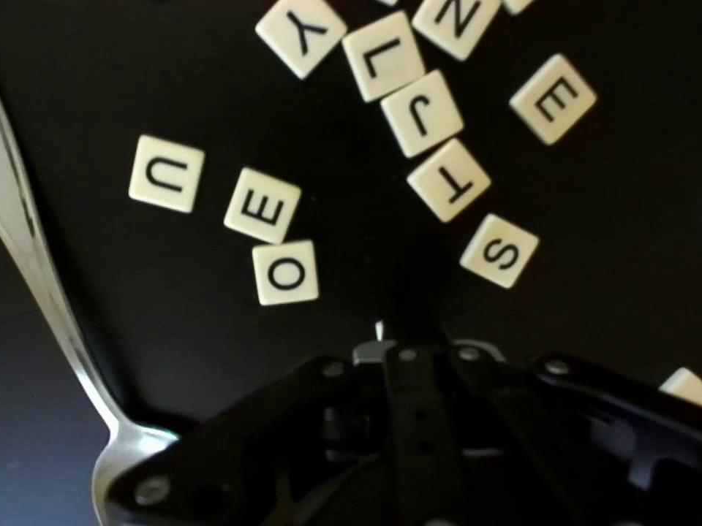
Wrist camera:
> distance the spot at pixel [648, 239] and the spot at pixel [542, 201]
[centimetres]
3.9 cm
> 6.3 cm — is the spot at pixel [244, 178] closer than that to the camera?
no
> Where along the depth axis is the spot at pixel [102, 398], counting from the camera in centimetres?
16.6 cm
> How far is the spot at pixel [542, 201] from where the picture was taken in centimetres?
17.1 cm
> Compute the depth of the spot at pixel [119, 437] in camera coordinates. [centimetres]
17.1 cm
